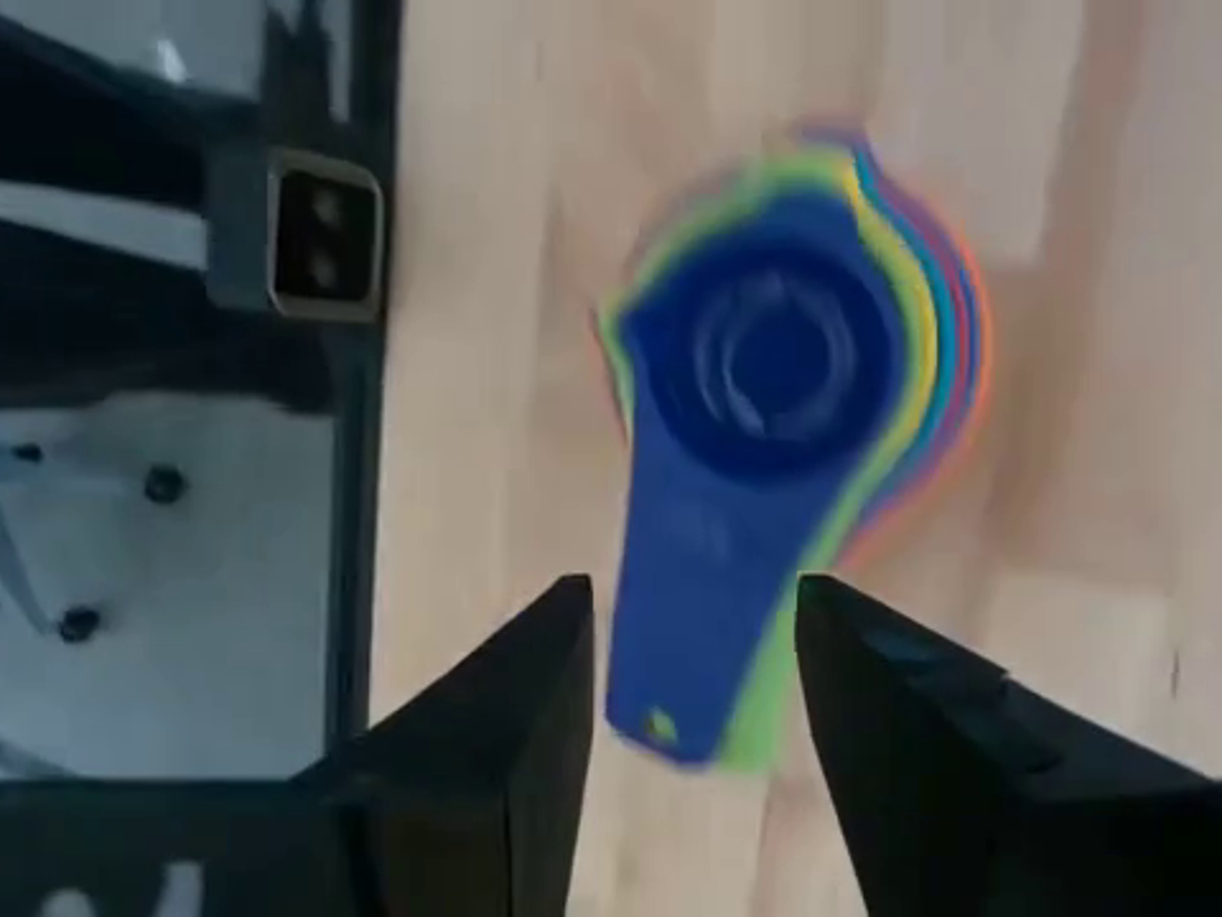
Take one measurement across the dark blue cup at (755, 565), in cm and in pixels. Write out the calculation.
Real span ~ 12.4 cm
Endpoints: (750, 768), (766, 205)
Span in pixels = sqrt((766 - 750)**2 + (768 - 205)**2) = 563 px
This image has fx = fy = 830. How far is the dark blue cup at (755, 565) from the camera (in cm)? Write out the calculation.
Distance = focal length * real span / span in pixels = 830 * 12.4 / 563 = 18.3 cm
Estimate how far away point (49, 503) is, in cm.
152.9
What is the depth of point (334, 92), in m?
0.257
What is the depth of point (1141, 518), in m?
0.207
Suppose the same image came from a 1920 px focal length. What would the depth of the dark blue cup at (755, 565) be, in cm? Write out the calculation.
Distance = focal length * real span / span in pixels = 1920 * 12.4 / 563 = 42.3 cm
